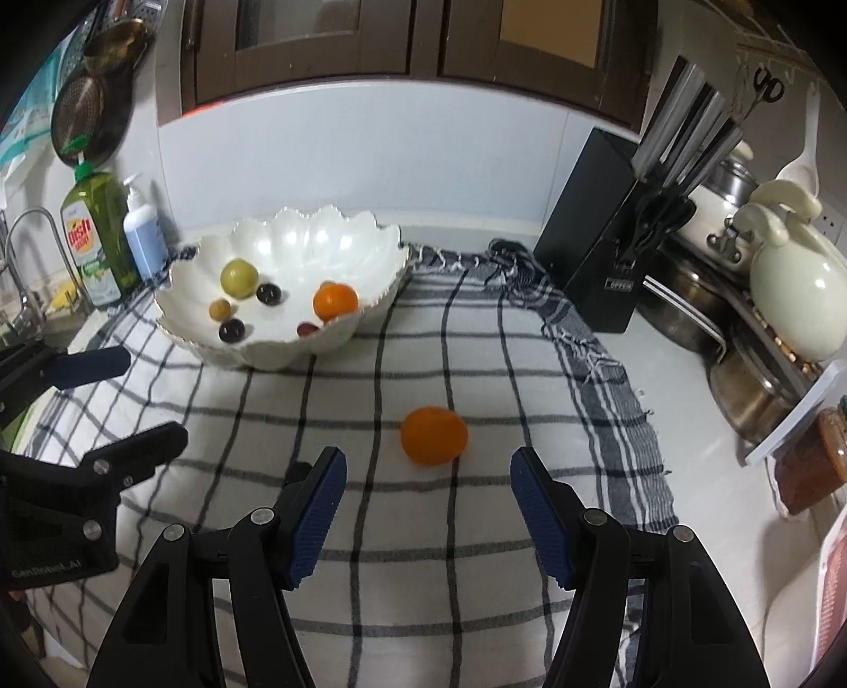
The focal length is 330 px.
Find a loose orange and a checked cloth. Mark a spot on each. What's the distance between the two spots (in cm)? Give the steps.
Loose orange: pixel (434, 435), depth ≈ 21.2 cm
Checked cloth: pixel (477, 371), depth ≈ 30.1 cm
Gap across the image ≈ 5.8 cm
Depth gap = 30.1 − 21.2 = 8.9 cm
Straight-line distance = √(gap across the image² + depth gap²) = √(5.8² + 8.9²) = 10.6 cm
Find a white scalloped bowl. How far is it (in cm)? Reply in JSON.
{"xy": [265, 355], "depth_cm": 22.3}
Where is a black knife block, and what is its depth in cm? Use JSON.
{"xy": [598, 238], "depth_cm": 28.9}
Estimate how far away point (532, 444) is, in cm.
24.9
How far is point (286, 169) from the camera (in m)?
0.356
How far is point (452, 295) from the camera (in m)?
0.385
